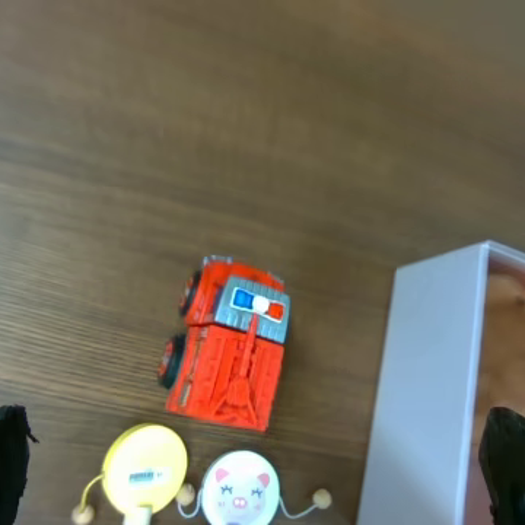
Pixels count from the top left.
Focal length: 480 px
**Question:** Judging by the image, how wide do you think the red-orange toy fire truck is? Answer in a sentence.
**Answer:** It's about 5.7 centimetres across.

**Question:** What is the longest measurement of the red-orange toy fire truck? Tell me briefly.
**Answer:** Around 8.7 centimetres, longest side.

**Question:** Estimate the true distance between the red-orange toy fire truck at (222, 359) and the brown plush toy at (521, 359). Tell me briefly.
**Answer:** Just about 18.1 centimetres.

